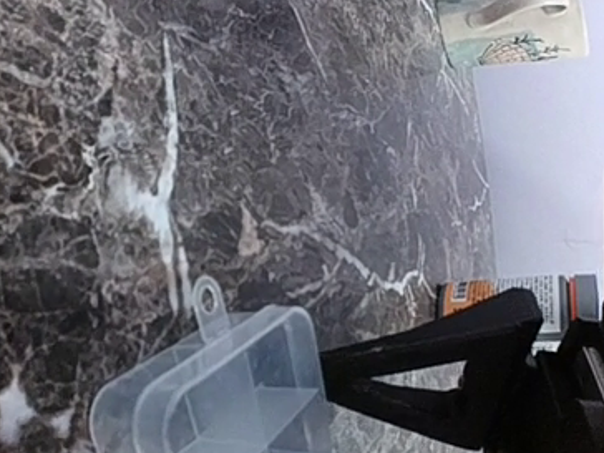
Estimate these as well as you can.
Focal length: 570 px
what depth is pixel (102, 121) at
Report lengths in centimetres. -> About 11.6cm.
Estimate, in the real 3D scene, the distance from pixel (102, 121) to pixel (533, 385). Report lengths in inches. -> About 6.3in.
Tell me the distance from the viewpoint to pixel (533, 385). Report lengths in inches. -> About 7.2in.
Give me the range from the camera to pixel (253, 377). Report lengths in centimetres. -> About 12.5cm.
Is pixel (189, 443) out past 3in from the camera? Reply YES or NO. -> YES.
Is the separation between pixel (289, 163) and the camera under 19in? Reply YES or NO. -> YES.
